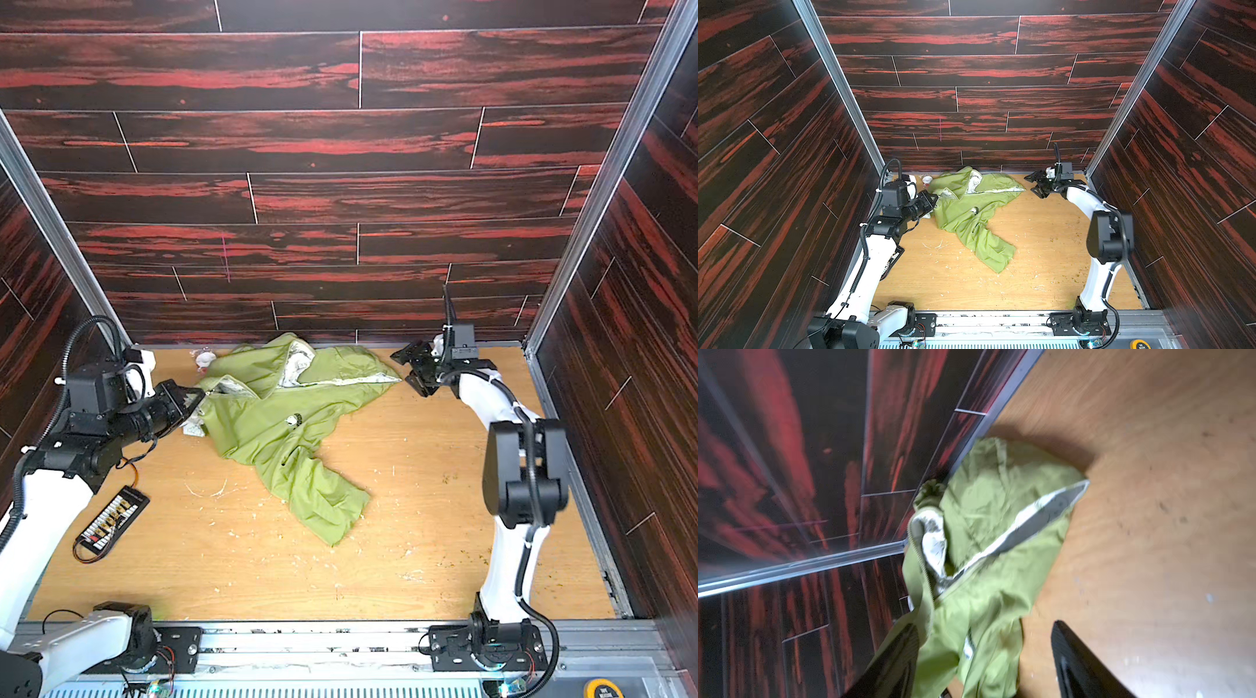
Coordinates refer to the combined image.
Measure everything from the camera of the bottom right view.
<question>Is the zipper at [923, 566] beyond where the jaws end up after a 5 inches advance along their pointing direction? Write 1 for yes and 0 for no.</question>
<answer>1</answer>
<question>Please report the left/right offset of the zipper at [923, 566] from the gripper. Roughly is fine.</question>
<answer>4 inches to the left</answer>
